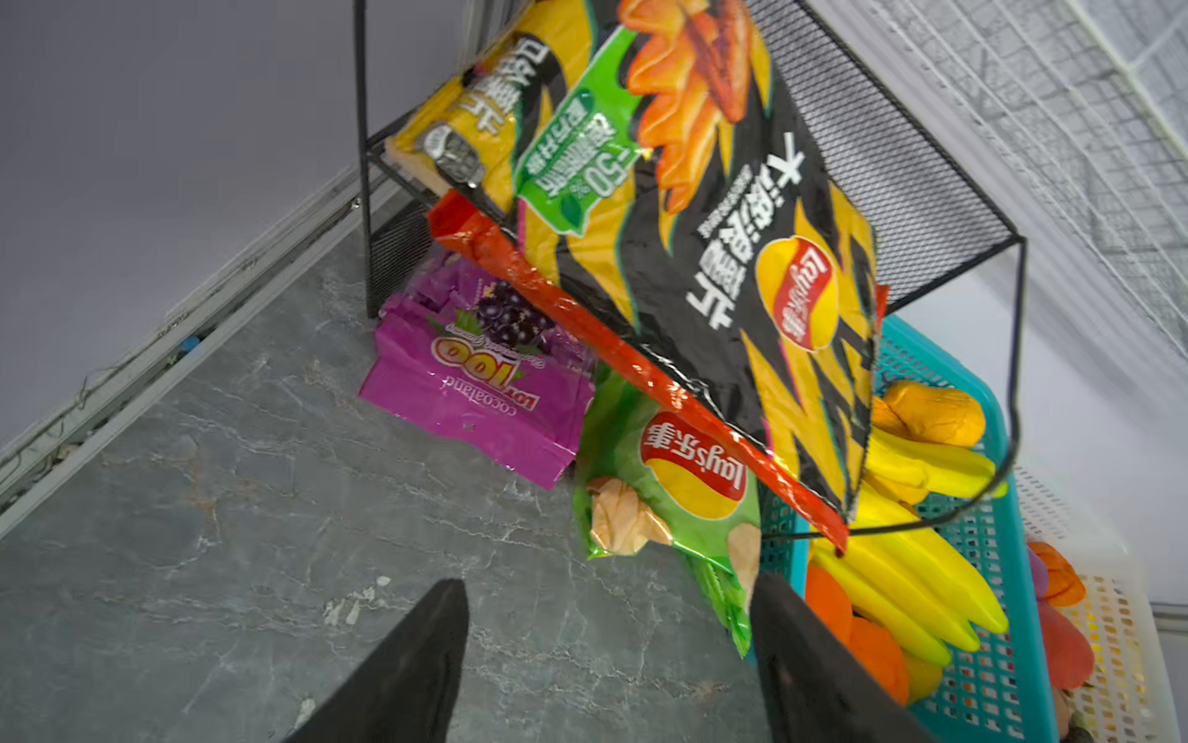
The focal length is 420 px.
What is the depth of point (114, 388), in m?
0.272
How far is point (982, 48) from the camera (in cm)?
29.4
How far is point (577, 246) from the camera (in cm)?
15.5
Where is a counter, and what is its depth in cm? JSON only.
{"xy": [225, 548], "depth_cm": 23.9}
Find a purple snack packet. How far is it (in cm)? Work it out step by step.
Location: (476, 392)
Endpoints: (381, 313), (585, 413)
Apparent size = sqrt((585 - 381)^2 + (413 - 313)^2) = 227 px
Physical size ≈ 13.4 cm
Depth = focal length * physical size / apparent size = 420 * 13.4 / 227 = 24.8 cm
